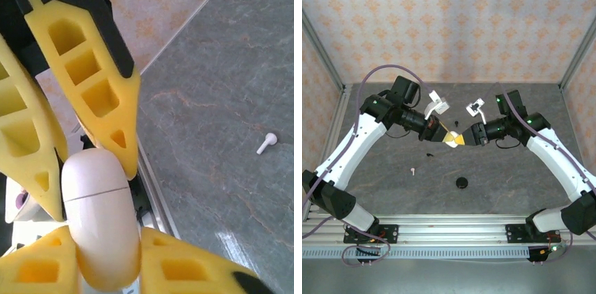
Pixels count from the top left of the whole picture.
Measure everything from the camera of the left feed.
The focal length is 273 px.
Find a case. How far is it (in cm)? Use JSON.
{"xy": [99, 219], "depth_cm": 7.6}
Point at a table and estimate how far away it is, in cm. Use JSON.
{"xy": [267, 198], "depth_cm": 35.0}
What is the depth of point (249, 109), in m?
0.417
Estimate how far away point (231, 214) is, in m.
0.379
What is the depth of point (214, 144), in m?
0.444
